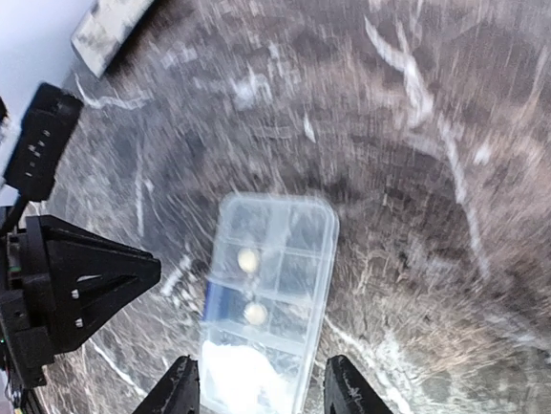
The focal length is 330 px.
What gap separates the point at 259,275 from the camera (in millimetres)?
190

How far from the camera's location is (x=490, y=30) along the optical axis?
147 mm

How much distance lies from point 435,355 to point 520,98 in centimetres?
13.9

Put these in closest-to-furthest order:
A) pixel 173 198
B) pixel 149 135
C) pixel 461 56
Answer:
pixel 461 56, pixel 173 198, pixel 149 135

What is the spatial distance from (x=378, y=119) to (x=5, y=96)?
1.847 feet

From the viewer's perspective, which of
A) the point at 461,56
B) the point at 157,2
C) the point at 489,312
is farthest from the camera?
the point at 157,2

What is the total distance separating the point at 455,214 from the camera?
0.145 metres

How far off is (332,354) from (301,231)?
7.0 cm

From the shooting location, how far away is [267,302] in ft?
0.601

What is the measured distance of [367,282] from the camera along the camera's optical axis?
0.160 metres

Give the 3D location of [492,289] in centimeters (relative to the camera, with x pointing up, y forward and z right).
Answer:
(-3.9, 12.9, 10.3)

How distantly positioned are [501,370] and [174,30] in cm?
37.8

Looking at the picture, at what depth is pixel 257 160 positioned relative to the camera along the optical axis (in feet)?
0.684

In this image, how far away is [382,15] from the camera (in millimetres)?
183

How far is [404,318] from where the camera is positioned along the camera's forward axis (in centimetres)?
14.7

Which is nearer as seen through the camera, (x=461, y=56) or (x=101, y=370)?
(x=461, y=56)

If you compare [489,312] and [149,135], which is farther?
[149,135]

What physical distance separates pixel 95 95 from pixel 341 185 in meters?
0.336

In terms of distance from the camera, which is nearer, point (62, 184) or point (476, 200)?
point (476, 200)

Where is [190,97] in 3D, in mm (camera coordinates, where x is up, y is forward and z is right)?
(91, 254, -70)

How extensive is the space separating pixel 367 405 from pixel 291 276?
0.116 m

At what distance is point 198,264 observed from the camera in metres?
0.215

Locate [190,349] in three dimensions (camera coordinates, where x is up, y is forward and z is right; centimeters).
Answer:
(-9.8, 20.5, -5.8)
